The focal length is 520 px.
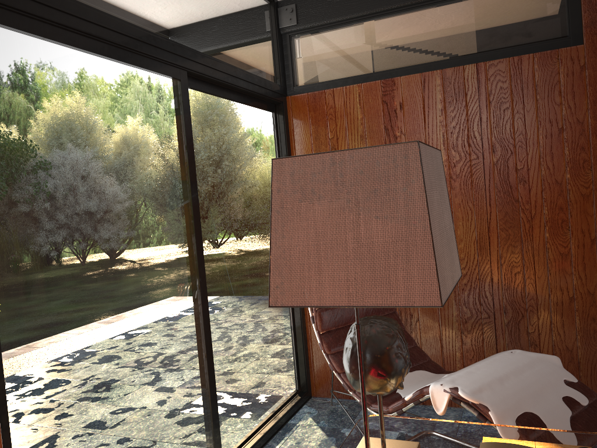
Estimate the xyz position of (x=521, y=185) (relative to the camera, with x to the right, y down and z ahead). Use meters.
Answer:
(1.22, -0.21, 2.83)

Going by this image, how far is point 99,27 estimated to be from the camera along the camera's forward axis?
72.6 inches

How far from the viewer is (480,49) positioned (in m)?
2.89

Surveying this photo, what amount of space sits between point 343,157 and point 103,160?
4.01ft

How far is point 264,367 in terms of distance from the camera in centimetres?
296

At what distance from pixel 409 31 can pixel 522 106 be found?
2.57ft

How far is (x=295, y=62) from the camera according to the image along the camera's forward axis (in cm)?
333

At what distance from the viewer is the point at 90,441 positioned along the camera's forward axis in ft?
5.61

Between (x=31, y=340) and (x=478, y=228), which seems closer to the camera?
(x=31, y=340)

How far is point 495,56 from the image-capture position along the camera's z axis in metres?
2.85

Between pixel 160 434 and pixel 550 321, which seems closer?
pixel 160 434

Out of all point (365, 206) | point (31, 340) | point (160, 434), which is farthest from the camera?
point (160, 434)

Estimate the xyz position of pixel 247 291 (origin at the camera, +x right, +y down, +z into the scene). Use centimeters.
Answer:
(-28, 37, 283)

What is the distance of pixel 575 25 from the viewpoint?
2.69 meters

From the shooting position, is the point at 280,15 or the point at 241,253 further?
the point at 280,15

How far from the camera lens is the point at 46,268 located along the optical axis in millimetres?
1599

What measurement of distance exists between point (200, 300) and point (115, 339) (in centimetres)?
54

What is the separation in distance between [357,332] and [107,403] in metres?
1.23

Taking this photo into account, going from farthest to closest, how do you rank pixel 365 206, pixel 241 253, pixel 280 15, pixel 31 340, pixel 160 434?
pixel 280 15
pixel 241 253
pixel 160 434
pixel 31 340
pixel 365 206

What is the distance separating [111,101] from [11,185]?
543 millimetres

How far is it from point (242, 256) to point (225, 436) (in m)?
0.91

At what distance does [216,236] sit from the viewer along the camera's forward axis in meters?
2.58

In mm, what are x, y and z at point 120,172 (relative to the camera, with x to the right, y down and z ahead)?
(-662, -190, 1921)
